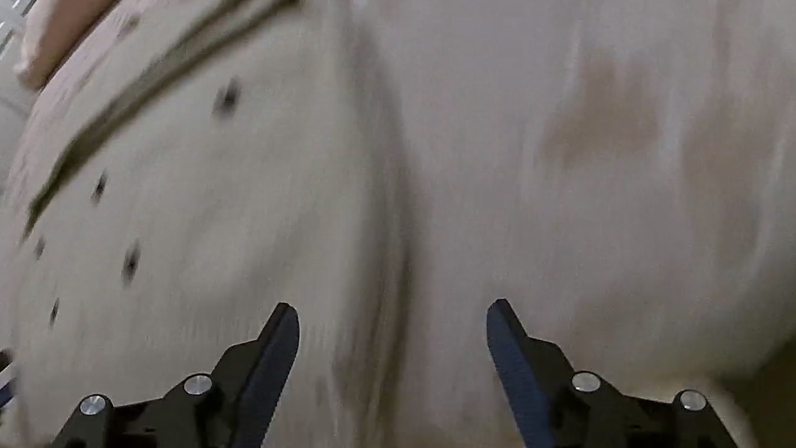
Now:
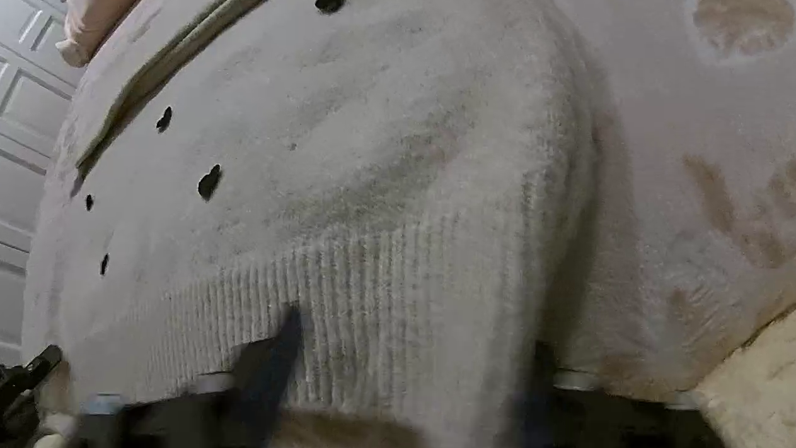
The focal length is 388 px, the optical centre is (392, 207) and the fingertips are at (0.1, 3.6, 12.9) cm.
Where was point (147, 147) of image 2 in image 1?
[86, 209]
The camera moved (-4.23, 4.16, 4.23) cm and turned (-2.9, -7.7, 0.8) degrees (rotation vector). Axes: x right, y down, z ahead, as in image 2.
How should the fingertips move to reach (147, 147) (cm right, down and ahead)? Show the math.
Same point in image 1: (86, 209)
Lens distortion: too large to triangulate
Depth ~ 27.2 cm
Right of the camera ~ -20.3 cm
Down from the camera ~ -4.9 cm
Offset = (right, down, depth) - fingertips = (-20.3, -4.9, 27.2) - (0.1, 3.6, 12.9) = (-20.4, -8.5, 14.3) cm
Between the fingers? no
